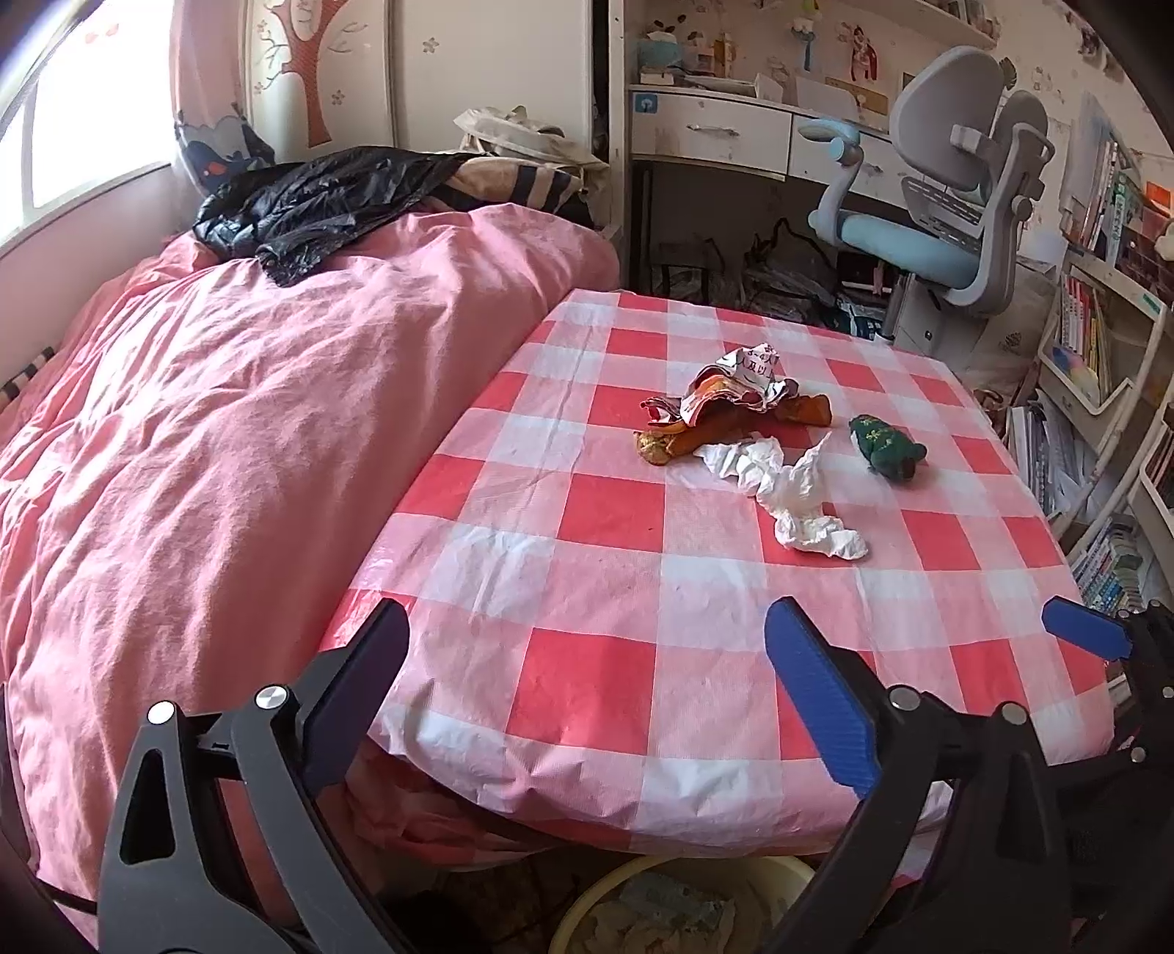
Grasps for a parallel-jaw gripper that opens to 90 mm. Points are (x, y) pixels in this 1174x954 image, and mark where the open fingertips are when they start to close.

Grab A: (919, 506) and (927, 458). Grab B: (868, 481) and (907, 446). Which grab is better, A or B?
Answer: B

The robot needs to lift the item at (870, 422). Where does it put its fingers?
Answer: [[840, 442], [932, 470]]

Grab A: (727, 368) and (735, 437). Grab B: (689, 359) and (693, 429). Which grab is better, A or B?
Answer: A

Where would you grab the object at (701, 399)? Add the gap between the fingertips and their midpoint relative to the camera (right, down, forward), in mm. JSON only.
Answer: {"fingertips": [[673, 391], [776, 422]], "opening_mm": 73, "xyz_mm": [93, -47, 287]}

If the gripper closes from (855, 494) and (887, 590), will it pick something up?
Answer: No

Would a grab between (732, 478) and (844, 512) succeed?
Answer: Yes

